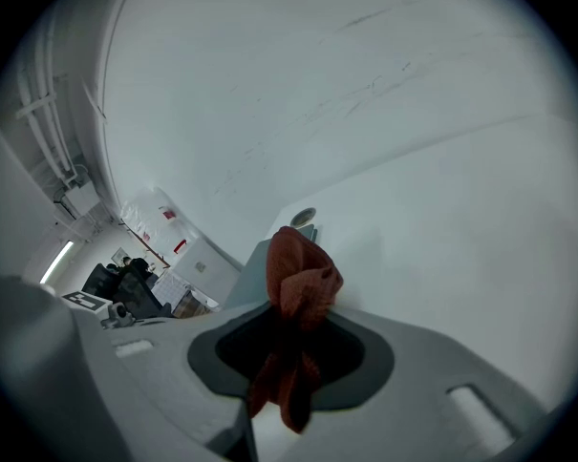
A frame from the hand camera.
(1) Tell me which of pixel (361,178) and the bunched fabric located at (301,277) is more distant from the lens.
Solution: pixel (361,178)
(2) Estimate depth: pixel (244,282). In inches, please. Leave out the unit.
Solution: 10.2
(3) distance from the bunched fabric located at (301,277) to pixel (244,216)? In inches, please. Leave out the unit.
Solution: 22.2
